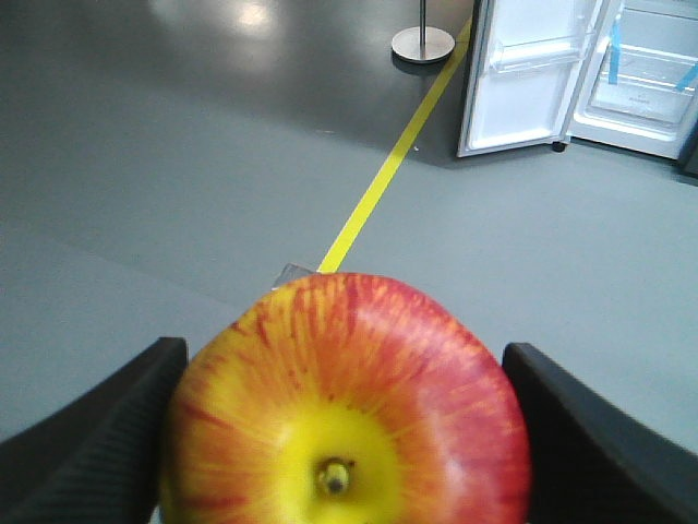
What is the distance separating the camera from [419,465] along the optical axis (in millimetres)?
91

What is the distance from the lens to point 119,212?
5.875ft

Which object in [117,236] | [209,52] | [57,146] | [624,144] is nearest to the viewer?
[117,236]

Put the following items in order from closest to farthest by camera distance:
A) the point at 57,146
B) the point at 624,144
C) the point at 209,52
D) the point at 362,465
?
the point at 362,465, the point at 624,144, the point at 57,146, the point at 209,52

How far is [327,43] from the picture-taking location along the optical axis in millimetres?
2461

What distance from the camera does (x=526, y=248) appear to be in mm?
1602

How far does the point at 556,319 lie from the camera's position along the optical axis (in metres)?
1.440

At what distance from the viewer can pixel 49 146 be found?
2044 mm

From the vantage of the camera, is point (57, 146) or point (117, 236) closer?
point (117, 236)

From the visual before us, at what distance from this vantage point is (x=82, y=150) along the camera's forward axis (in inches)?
79.58

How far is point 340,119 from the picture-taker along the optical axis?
207.4cm

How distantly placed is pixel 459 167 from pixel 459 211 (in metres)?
0.212

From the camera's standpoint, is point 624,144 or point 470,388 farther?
point 624,144

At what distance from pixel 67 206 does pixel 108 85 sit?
0.744 metres

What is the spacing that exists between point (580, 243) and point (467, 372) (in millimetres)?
1647

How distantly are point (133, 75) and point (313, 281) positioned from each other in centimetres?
253.5

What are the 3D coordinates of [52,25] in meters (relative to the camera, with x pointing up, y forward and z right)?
(1.087, 2.703, -1.460)

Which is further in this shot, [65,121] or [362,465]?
[65,121]

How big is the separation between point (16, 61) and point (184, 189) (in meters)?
1.303

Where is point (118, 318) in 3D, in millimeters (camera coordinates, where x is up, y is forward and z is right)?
(-206, 1510, -636)

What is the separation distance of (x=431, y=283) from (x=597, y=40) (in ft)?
2.793

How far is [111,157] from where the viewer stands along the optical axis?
1.984 metres

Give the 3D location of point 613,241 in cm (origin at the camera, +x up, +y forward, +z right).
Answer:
(0.7, 160.1, 78.6)
